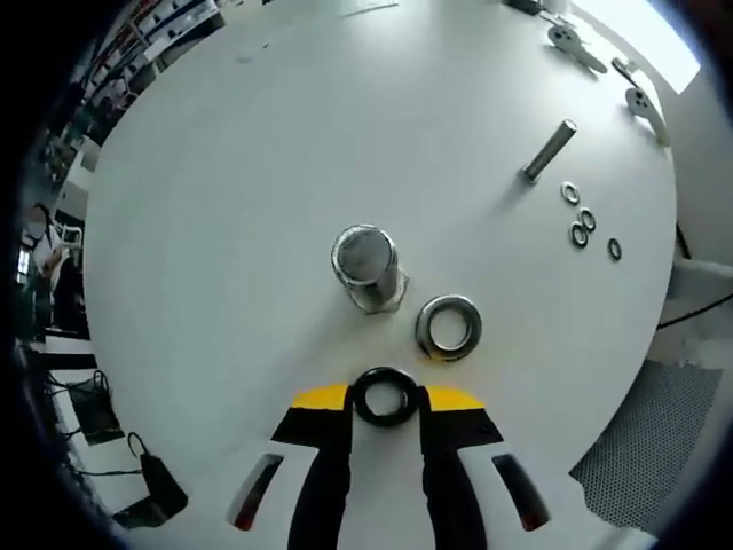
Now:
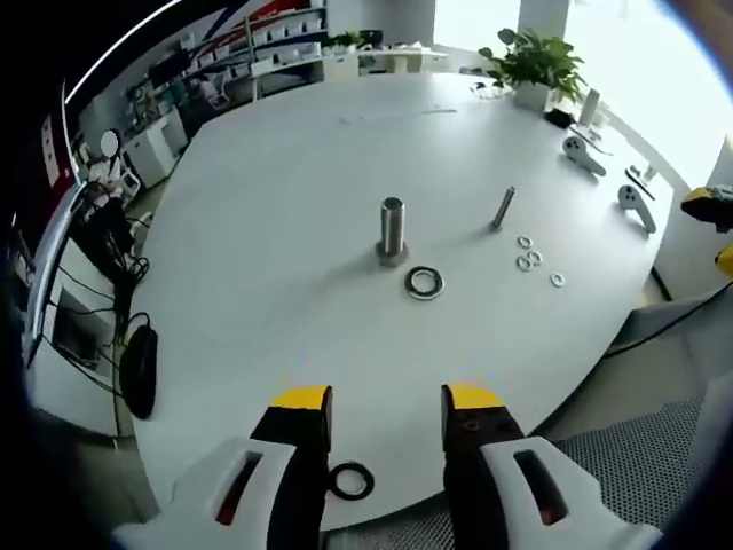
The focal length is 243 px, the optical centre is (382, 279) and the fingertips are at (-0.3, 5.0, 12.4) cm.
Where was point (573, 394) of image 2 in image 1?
[629, 393]
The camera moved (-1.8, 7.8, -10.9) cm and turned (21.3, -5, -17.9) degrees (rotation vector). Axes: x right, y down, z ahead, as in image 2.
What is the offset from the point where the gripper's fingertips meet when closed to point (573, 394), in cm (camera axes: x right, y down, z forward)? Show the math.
Match in image 1: (629, 393)
Lens distortion: too large to triangulate
Estimated depth: about 15.6 cm
Right of the camera: about 17.9 cm
Down from the camera: about 10.8 cm
Offset = (right, down, depth) - fingertips = (17.9, 10.8, 15.6) - (-0.3, 5.0, 12.4) = (18.2, 5.8, 3.2) cm
Between the fingers? no
